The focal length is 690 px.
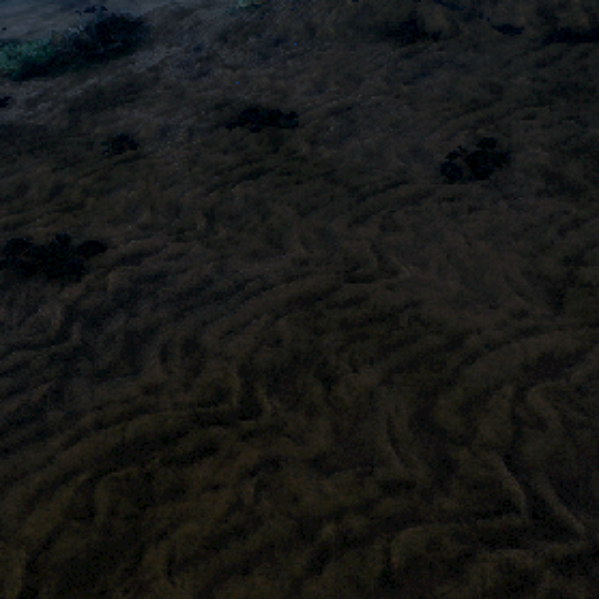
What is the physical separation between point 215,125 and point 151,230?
2.17m

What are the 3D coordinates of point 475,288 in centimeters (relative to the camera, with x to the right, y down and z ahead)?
(99, -4, 400)

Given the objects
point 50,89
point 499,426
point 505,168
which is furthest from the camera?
point 50,89

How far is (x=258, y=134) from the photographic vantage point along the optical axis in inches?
254

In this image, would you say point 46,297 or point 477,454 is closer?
point 477,454

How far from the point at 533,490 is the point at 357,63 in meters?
5.87

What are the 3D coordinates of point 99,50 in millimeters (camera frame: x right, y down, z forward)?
(-3038, -3700, 10614)

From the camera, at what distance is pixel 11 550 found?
2631 mm

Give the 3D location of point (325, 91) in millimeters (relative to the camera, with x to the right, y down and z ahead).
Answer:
(234, -2041, 7154)

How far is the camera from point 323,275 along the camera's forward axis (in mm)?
4267

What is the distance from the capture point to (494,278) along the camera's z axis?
13.2 ft

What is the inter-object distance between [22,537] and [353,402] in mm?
1581

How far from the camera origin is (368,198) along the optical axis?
5072 millimetres

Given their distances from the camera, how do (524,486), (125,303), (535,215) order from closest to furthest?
(524,486), (125,303), (535,215)

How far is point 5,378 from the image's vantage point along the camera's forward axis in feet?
12.0

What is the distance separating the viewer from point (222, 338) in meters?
3.83

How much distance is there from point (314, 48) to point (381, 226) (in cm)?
436

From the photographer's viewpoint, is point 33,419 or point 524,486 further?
point 33,419

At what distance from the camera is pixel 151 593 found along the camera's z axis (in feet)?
7.91

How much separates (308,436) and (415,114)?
3949 mm

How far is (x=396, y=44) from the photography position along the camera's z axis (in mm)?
7867

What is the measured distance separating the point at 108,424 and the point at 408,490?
1494 millimetres

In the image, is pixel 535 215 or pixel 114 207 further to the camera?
pixel 114 207
